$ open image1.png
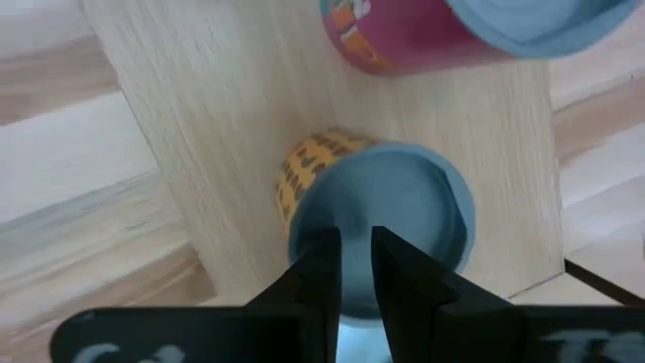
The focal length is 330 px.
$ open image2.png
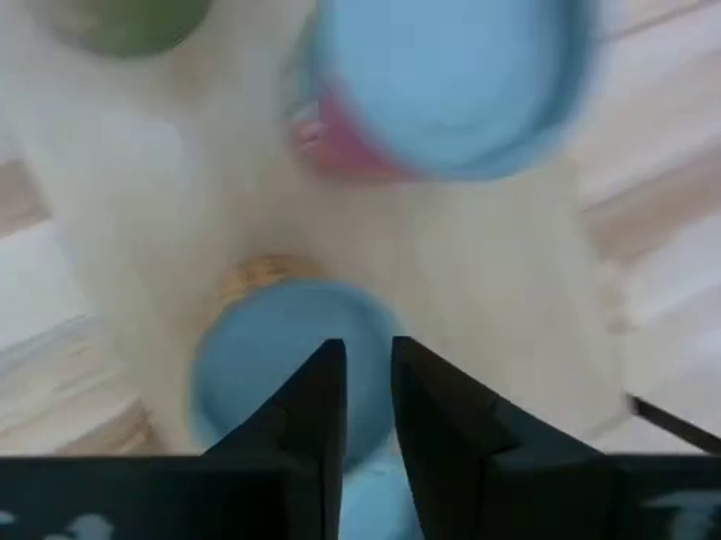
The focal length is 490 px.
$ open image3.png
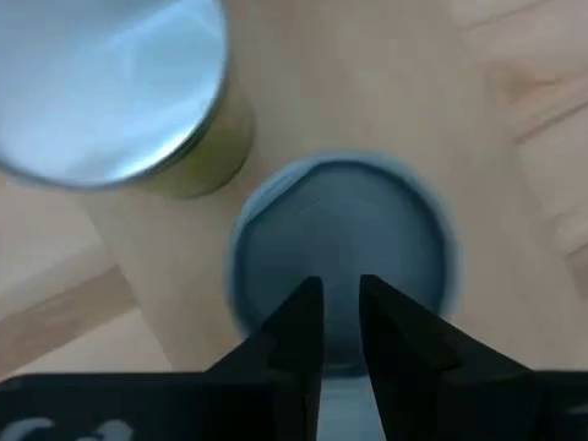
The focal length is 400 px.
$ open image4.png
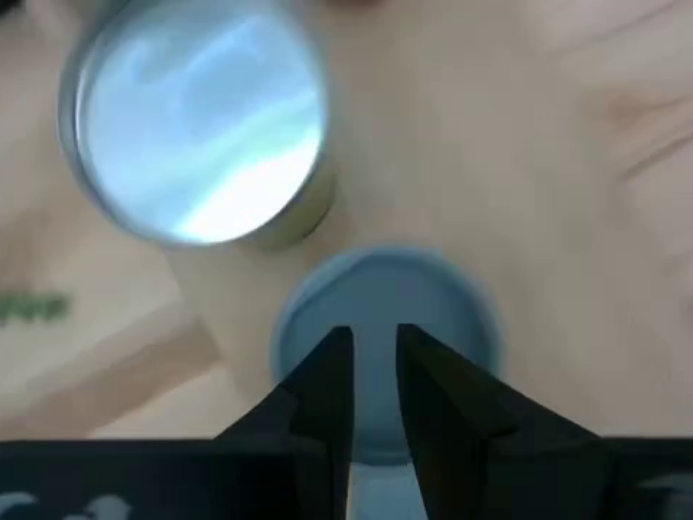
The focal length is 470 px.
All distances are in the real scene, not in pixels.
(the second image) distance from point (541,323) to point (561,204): 2.0in
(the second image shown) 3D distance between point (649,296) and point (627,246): 1.4in
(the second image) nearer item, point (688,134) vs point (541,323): point (541,323)
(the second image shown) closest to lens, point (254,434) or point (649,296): point (254,434)
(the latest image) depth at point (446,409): 2.8in
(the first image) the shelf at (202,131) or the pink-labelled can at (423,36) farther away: the shelf
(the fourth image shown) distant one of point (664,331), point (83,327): point (83,327)
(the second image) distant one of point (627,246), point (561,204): point (627,246)
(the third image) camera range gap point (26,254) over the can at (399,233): 4.3in
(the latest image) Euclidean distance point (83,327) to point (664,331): 11.6in
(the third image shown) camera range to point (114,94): 3.5in
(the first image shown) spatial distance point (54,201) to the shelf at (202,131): 4.1in
